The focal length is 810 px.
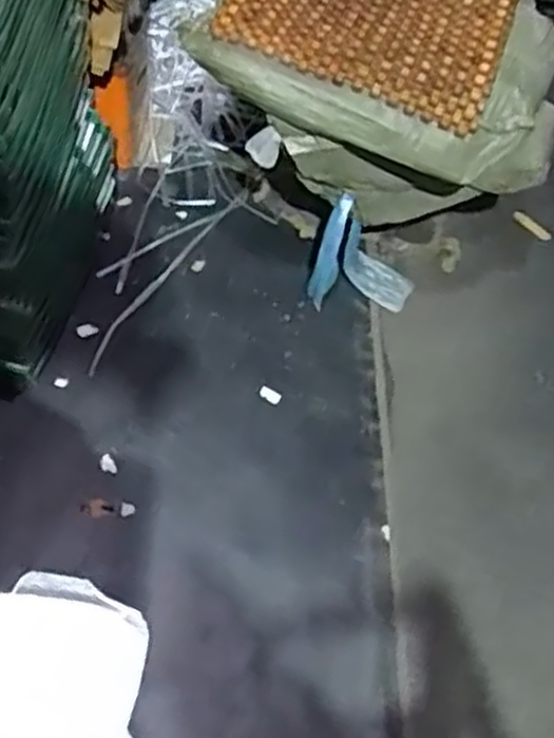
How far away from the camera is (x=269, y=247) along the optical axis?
4.995 ft

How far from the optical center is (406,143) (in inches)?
46.64

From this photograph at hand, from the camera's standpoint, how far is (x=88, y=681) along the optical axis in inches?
17.30

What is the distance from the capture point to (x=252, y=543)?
1229 millimetres

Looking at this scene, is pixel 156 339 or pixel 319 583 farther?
pixel 156 339

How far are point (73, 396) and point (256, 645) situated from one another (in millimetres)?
484

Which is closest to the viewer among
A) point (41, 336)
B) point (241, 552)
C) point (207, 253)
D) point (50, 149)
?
point (50, 149)

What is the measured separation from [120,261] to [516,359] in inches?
28.44

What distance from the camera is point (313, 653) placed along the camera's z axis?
45.61 inches

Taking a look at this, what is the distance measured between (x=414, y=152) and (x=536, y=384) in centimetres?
45.7

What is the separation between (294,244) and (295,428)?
38.0cm

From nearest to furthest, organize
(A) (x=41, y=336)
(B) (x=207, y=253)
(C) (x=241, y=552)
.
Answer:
1. (C) (x=241, y=552)
2. (A) (x=41, y=336)
3. (B) (x=207, y=253)

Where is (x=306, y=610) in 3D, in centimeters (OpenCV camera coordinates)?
(3.9, 33.8, 118.5)

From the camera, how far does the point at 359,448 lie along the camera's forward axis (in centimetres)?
134.6

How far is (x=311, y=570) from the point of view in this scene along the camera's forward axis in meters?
1.214

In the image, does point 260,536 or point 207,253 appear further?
point 207,253

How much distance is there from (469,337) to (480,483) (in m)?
0.263

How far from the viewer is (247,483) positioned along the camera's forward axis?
1.276 m

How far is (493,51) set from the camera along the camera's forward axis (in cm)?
121.8

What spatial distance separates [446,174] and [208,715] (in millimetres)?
838

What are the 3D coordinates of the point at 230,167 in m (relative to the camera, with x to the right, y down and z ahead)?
(-0.094, -0.409, 1.603)

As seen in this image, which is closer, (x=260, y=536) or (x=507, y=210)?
(x=260, y=536)

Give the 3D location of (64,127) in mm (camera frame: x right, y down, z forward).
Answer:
(-329, -374, 1200)
